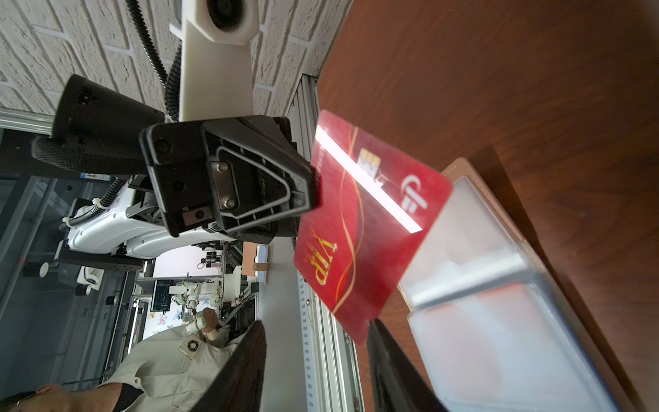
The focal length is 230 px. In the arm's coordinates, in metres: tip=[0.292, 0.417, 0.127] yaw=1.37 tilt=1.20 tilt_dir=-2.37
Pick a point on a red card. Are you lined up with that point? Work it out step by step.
Red card: at (356, 232)
Where the gripper would land, going straight down: (489, 299)
Error right in the image ~ -0.005 m
Error up in the image ~ 0.039 m
Image right, in the arm's axes = (cos(yaw), sin(yaw)) = (cos(1.37), sin(1.37)) = (0.199, 0.980)
Image up, in the arm's axes = (-sin(yaw), cos(yaw)) = (-0.980, 0.199)
Move = error right * image right + error up * image up = -0.005 * (0.199, 0.980) + 0.039 * (-0.980, 0.199) = (-0.039, 0.003) m
Goal = tip + move = (0.292, 0.417) + (-0.039, 0.003) = (0.253, 0.420) m
Length of the move = sqrt((-0.039)**2 + 0.003**2) = 0.039 m
Lined up (within 0.02 m)? 0.039 >= 0.02, so no
